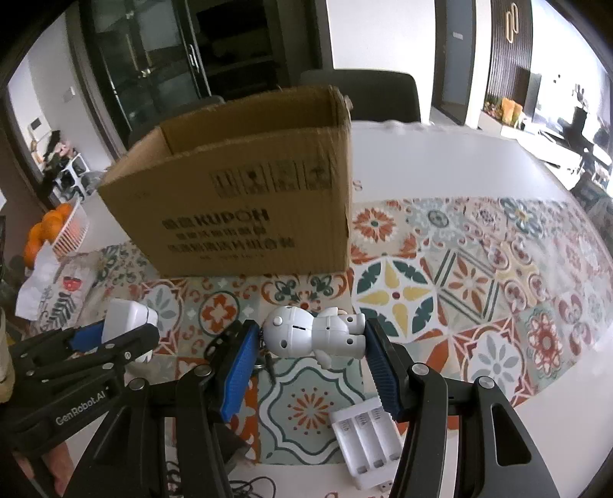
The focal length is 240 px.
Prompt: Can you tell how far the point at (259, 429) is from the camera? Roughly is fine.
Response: 6 in

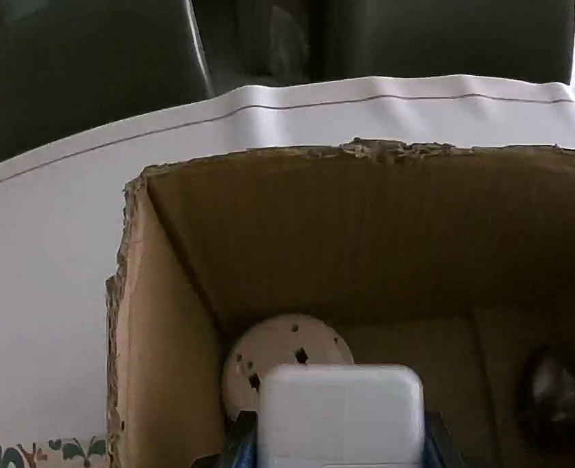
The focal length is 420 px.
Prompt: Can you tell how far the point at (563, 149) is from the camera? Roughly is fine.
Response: 6 in

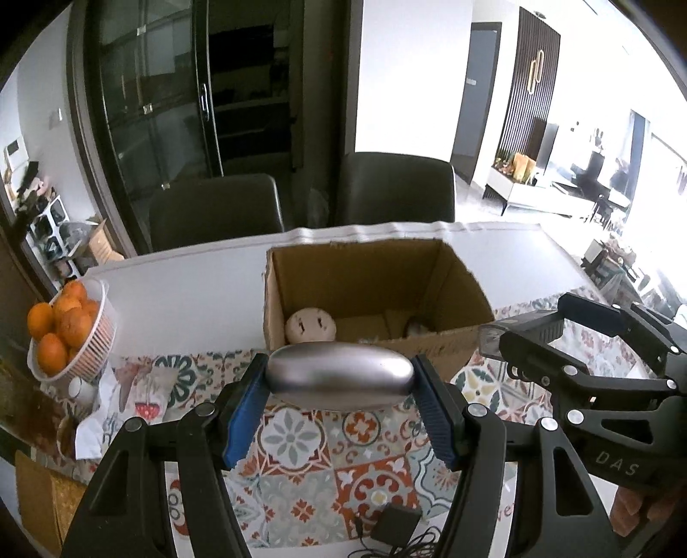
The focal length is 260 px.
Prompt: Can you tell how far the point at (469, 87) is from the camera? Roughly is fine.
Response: 97 in

